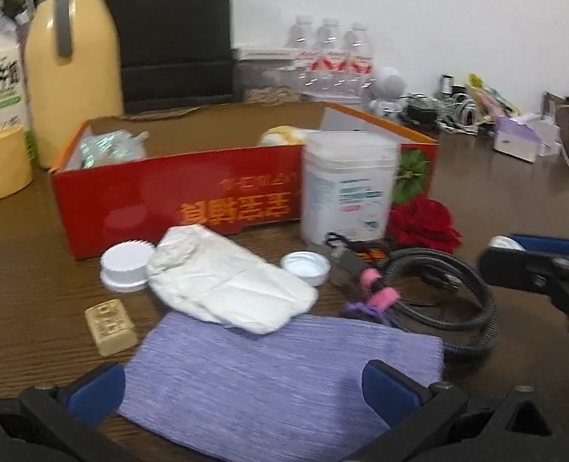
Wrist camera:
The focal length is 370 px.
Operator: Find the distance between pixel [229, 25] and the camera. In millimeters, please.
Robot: Somewhere near 559mm.
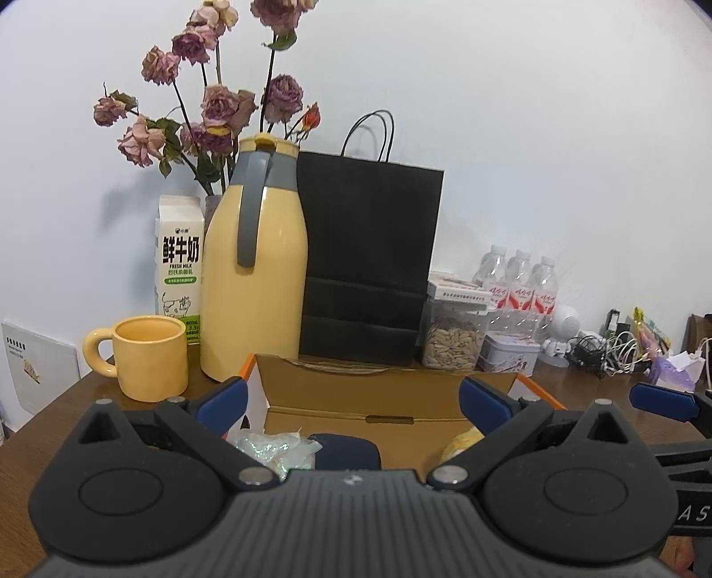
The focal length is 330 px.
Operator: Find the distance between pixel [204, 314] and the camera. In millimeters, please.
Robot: Somewhere near 391mm.
